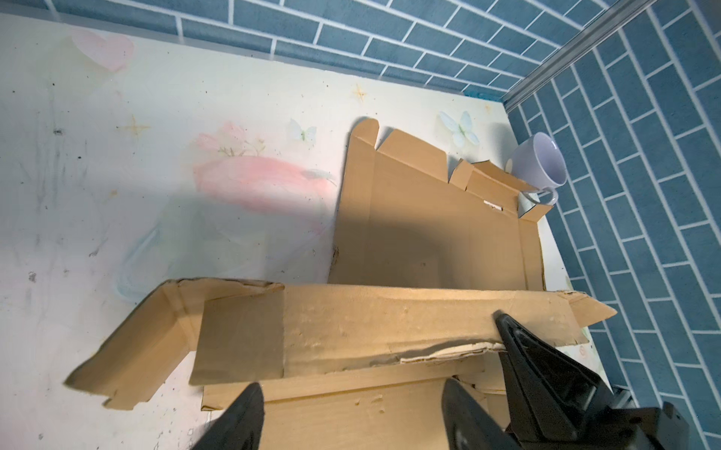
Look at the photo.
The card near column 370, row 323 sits 0.072 metres from the gripper's fingertips.
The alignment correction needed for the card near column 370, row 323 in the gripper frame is 0.015 metres right and 0.029 metres down.
